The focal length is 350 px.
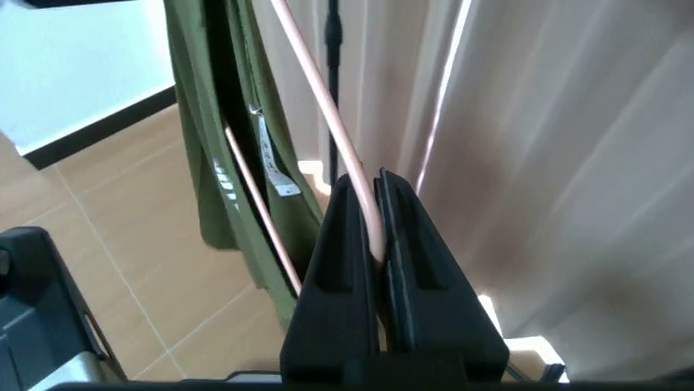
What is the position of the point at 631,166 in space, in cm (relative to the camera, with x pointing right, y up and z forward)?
(44.1, 4.6, 53.9)

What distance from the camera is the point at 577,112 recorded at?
54.4 cm

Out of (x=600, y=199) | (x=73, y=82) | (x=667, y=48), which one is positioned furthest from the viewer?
(x=73, y=82)

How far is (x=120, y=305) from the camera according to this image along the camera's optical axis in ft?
3.819

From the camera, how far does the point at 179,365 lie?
3.450ft

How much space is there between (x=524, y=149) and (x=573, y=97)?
137 millimetres

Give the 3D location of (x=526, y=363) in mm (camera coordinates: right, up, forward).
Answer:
(515, -478, 1000)

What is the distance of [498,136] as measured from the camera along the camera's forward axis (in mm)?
675

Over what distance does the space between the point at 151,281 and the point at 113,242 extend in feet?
0.819

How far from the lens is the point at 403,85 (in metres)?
0.757

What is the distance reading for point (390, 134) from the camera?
0.905 meters

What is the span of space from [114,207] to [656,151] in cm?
164.0

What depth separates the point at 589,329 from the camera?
823mm

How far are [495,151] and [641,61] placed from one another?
0.282 m

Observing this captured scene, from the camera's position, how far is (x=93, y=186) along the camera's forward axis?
57.25 inches

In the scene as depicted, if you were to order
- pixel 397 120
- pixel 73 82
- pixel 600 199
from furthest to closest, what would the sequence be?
pixel 73 82 → pixel 397 120 → pixel 600 199

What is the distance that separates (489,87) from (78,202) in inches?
61.96

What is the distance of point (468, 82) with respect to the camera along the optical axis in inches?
25.34

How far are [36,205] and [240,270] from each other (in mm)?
941

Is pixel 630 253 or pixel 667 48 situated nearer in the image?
pixel 667 48

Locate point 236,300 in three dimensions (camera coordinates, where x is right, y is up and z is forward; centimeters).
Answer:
(-36.2, -34.3, 115.8)

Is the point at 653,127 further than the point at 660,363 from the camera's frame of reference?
No

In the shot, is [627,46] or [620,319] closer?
[627,46]
